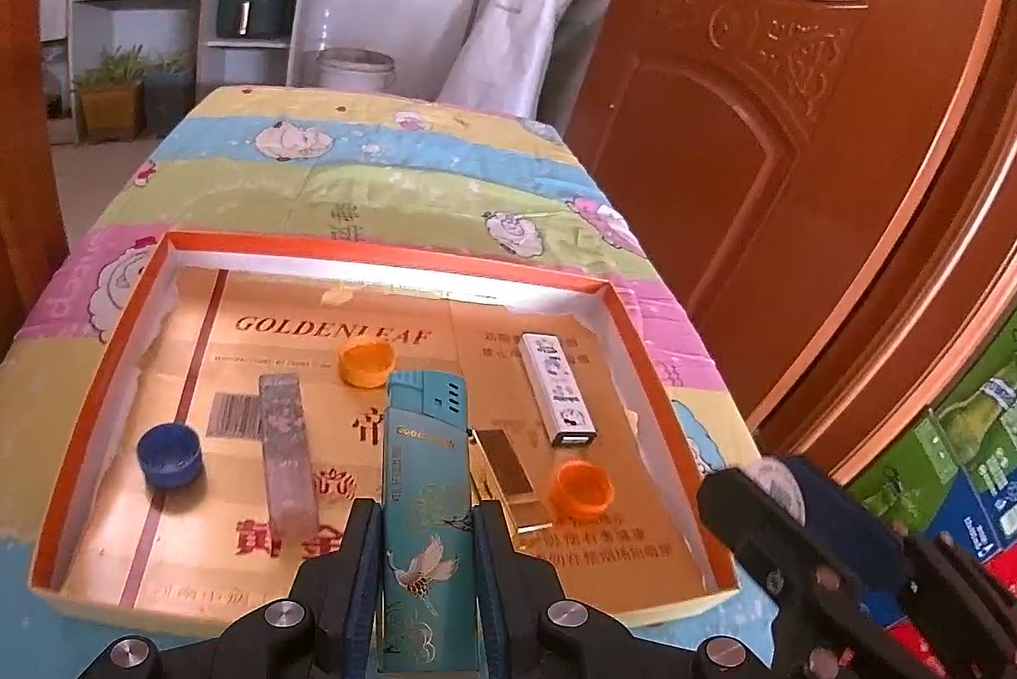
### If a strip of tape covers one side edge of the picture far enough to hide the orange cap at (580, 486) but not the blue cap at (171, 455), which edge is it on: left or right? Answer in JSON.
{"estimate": "right"}

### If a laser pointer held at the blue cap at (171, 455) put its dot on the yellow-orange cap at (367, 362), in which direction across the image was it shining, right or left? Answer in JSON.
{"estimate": "right"}

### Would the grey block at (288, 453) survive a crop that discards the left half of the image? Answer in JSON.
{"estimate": "no"}

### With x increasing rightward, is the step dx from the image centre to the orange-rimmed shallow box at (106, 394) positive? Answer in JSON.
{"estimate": "no"}

